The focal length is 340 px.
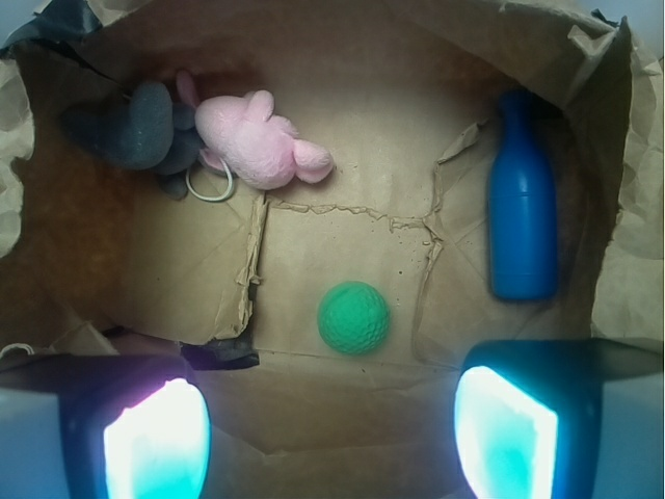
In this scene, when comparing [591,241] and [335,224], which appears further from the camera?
[335,224]

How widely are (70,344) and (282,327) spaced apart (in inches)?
4.47

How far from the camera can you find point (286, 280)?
0.719 ft

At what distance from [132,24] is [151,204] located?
0.357 ft

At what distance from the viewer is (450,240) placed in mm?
209

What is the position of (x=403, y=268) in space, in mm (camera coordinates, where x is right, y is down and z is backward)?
(55, 9, -213)

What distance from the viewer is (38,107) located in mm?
148

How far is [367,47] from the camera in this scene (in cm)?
18.2

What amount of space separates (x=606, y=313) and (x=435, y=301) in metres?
0.11

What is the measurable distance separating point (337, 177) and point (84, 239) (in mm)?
159

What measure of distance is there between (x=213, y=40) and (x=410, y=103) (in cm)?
11.9

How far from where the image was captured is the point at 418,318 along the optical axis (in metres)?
0.21

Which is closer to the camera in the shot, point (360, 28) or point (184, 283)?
point (360, 28)

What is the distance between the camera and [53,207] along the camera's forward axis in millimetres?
175

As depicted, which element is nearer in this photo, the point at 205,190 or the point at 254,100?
the point at 254,100

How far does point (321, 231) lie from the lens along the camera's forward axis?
0.720 feet

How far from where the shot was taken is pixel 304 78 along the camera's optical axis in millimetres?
207

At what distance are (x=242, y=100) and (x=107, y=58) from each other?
7.1 cm

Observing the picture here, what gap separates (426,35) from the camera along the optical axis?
0.552ft

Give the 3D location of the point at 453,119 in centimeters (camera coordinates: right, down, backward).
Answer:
(8.3, -8.2, -20.4)

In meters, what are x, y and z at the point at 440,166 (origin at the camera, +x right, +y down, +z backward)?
(0.075, -0.053, -0.205)
